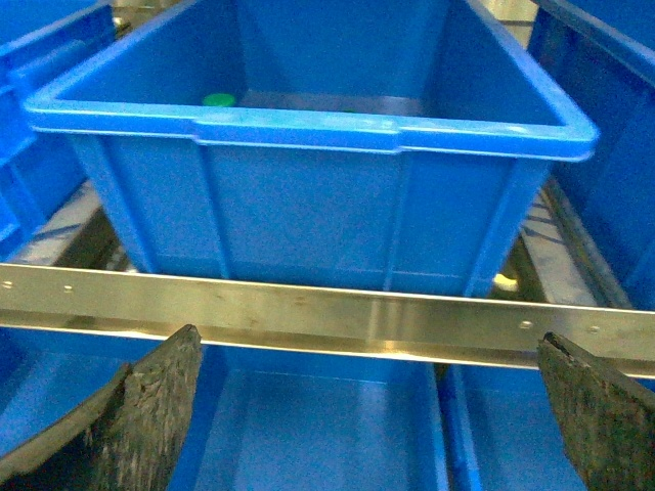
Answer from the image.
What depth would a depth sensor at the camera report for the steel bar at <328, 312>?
The estimated depth of the steel bar at <328, 312> from the camera is 31.0 cm.
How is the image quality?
The scene is well lit but slightly soft and grainy.
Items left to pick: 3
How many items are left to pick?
3 items
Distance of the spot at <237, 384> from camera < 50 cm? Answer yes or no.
no
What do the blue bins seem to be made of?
Plastic
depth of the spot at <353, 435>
The spot at <353, 435> lies at roughly 79.7 cm from the camera.
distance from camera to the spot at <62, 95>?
The spot at <62, 95> has a depth from the camera of 26.9 cm.
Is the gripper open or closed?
Open
